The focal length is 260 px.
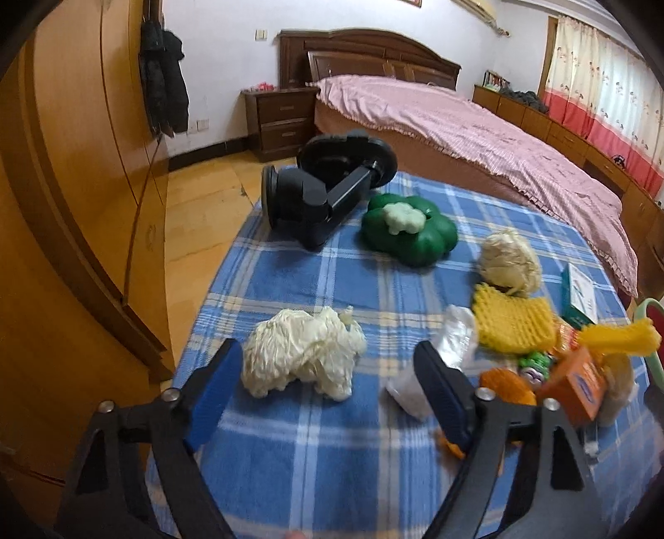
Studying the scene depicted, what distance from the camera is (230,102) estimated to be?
1.45 m

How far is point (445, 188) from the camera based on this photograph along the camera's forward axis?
0.33 meters

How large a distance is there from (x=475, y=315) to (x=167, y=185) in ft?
5.82

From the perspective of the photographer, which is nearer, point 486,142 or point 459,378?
point 459,378

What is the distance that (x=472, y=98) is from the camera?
7.828 ft

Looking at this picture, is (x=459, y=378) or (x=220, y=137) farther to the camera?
(x=220, y=137)

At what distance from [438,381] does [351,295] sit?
11.6cm

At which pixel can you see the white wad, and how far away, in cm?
[299,357], 11.7 cm

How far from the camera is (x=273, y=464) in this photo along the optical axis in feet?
0.36

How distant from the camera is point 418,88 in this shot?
5.285 feet

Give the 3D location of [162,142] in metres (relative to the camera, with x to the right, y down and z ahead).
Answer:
(-1.084, -0.864, 1.242)

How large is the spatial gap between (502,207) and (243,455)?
1.392 feet

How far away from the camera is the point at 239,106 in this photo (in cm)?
150.3

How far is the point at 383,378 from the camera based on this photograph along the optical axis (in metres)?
0.15

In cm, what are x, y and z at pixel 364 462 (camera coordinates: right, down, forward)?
(2.0, 10.5, 11.2)

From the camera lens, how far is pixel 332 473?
0.354 feet

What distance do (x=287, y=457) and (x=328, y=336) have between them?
0.07 m
